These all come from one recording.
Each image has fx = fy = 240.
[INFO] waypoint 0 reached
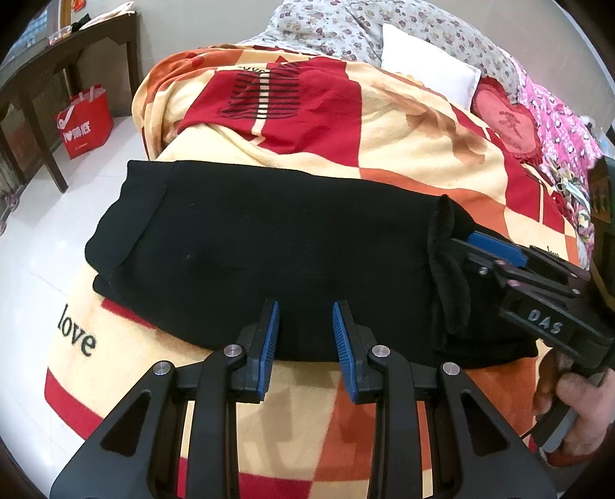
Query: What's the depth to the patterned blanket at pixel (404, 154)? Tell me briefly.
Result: Looks like 257 mm.
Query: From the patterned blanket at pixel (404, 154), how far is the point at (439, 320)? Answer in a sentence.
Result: It's about 206 mm.
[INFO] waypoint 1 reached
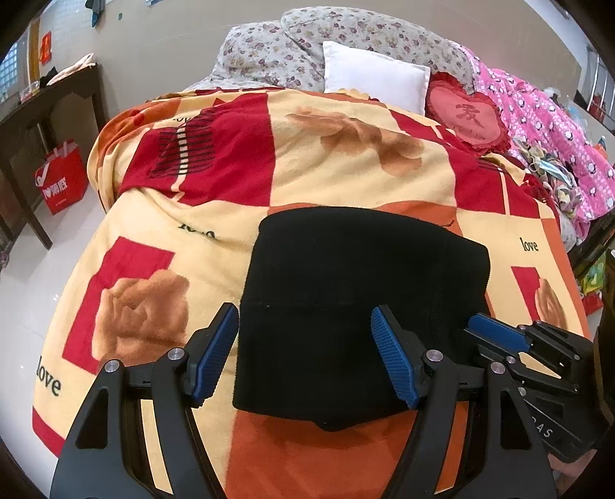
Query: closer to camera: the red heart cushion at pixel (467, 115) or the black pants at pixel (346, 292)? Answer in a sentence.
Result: The black pants are nearer.
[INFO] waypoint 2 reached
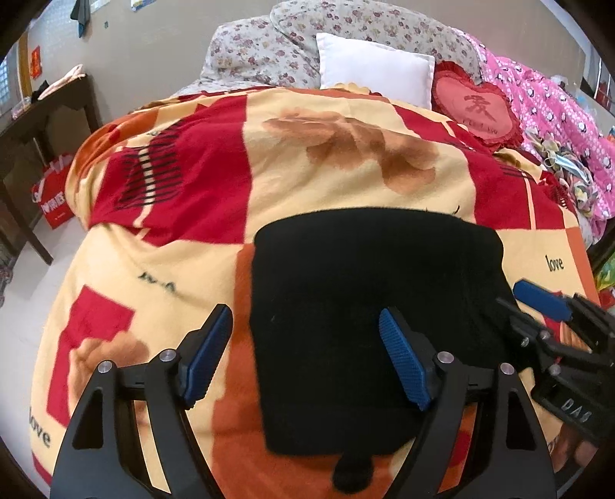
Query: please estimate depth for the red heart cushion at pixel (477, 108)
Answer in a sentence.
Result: Its depth is about 537 mm.
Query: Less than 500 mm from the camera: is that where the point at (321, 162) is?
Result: yes
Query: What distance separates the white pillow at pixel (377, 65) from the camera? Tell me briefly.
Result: 521 mm.
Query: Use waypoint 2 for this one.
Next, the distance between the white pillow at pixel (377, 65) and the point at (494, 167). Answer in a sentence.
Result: It comes to 539 mm.
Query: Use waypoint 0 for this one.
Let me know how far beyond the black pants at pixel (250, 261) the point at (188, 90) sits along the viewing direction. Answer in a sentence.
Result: It's 164 mm deeper.
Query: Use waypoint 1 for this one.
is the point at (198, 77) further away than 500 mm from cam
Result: yes
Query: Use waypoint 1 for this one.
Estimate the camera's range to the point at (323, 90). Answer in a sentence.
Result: It's 680 mm away.
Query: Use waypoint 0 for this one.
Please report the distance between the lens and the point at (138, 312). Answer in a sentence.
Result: Its depth is about 119 mm.
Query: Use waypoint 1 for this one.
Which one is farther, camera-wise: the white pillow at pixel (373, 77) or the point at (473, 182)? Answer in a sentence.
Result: That would be the white pillow at pixel (373, 77).
